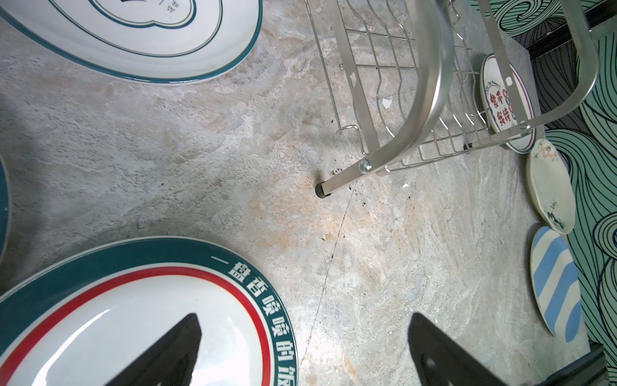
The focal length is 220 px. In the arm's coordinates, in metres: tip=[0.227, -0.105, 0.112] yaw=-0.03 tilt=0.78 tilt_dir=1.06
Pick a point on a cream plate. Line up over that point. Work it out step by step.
Cream plate: pixel (148, 41)
Going straight down, the gripper lands at: (256, 289)
Offset right in the image ≈ -0.095 m
Offset up in the image ≈ 0.187 m
Image right, in the arm's axes = (cos(yaw), sin(yaw)) = (cos(-0.03), sin(-0.03)) = (1.000, -0.030)
Image up, in the arm's axes = (-sin(yaw), cos(yaw)) = (0.030, 1.000)
Move = offset right × image right + offset up × image up = -0.095 × (1.000, -0.030) + 0.187 × (0.030, 1.000) = (-0.089, 0.190) m
New position = tip + move = (0.227, -0.105) + (-0.089, 0.190) = (0.138, 0.085) m
Length of the move = √((-0.089)² + 0.190²) = 0.210 m
Lined up before the move (within 0.02 m)? 0.210 ≥ 0.02, so no
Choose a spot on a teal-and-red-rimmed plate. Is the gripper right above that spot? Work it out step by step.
Teal-and-red-rimmed plate: pixel (93, 310)
Going straight down, the gripper lands at: (256, 289)
Offset right in the image ≈ -0.105 m
Offset up in the image ≈ -0.008 m
Image right, in the arm's axes = (cos(yaw), sin(yaw)) = (cos(-0.03), sin(-0.03)) = (1.000, -0.030)
Image up, in the arm's axes = (-sin(yaw), cos(yaw)) = (0.030, 1.000)
Move = offset right × image right + offset up × image up = -0.105 × (1.000, -0.030) + (-0.008) × (0.030, 1.000) = (-0.105, -0.005) m
New position = tip + move = (0.227, -0.105) + (-0.105, -0.005) = (0.122, -0.110) m
Length of the move = √((-0.105)² + (-0.005)²) = 0.105 m
Lined up (within 0.02 m)? 0.105 ≥ 0.02, so no
